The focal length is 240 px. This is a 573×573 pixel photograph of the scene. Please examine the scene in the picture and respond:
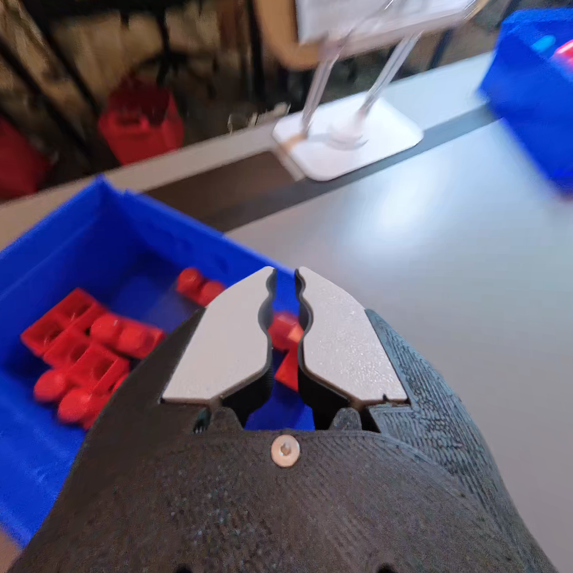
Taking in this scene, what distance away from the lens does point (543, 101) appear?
0.373 metres

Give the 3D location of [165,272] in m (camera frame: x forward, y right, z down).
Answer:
(0.307, -0.154, -0.018)

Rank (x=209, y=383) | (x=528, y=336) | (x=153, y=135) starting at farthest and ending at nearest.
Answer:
(x=153, y=135), (x=528, y=336), (x=209, y=383)

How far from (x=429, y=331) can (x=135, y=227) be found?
364mm

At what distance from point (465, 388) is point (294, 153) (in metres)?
0.405

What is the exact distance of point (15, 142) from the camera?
123.5 centimetres

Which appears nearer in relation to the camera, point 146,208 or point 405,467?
point 405,467

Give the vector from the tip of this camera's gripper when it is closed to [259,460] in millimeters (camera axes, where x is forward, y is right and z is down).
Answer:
(-96, -5, 44)

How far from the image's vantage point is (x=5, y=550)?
7.83 inches

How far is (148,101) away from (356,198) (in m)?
1.556

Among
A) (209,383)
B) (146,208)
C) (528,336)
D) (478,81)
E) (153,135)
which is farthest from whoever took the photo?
(153,135)

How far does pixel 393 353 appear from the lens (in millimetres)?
77

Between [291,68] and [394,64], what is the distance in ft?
6.646

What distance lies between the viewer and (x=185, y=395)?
0.211 feet

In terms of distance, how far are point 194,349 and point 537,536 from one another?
0.335m

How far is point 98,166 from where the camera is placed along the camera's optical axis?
4.704ft

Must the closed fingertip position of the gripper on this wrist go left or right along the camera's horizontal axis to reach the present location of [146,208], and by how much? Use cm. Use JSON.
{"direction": "left", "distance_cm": 13.5}

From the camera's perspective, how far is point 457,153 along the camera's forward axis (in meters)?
0.411

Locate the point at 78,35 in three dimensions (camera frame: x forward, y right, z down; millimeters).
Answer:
(2178, -1889, -2276)

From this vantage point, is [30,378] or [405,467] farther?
[30,378]

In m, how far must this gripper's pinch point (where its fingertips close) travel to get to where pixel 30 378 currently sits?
0.296

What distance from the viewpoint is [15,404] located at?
20.3 centimetres

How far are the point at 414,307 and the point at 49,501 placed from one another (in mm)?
349

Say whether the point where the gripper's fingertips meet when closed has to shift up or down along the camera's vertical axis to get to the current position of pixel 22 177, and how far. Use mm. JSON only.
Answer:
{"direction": "up", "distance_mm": 564}

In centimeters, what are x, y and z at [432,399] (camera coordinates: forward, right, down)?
(6.4, 3.9, 3.0)

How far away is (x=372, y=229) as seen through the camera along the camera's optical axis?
1.119ft
